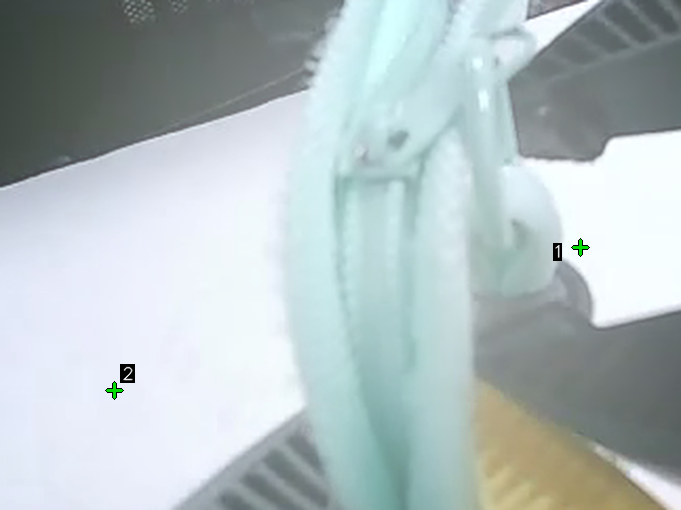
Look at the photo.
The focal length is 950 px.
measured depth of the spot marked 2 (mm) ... 379
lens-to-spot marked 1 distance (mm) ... 399
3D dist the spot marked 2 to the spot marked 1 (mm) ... 195
